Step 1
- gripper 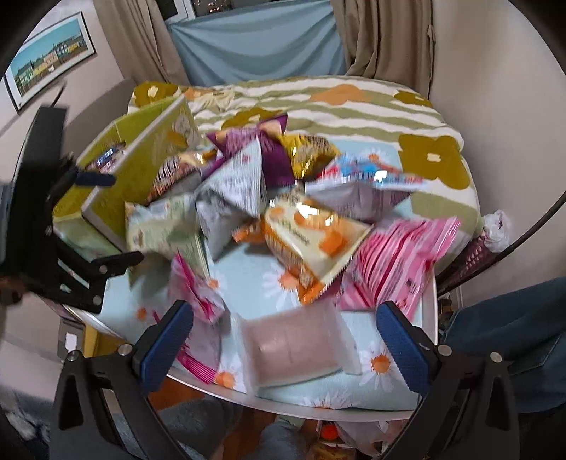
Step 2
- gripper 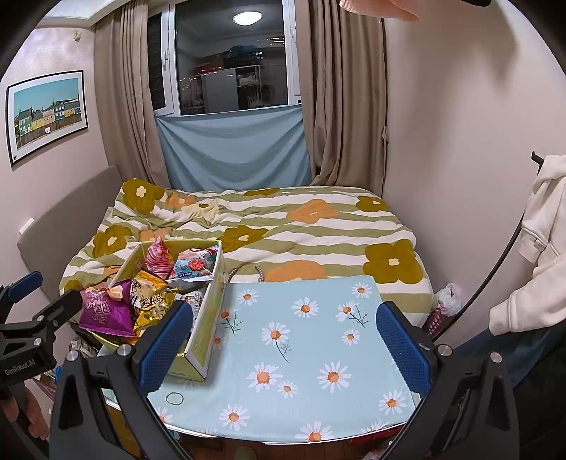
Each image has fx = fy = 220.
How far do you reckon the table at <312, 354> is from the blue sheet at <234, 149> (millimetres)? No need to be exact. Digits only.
1566
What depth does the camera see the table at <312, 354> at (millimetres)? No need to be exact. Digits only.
390
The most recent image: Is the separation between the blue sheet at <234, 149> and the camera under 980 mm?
No.
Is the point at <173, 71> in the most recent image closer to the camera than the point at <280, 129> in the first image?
No.
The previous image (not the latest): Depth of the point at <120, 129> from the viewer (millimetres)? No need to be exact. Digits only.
379
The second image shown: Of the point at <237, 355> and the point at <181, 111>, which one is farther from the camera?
point at <181, 111>
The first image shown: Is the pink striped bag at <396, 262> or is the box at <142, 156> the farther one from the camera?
box
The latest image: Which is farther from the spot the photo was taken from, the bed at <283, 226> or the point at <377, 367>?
bed at <283, 226>
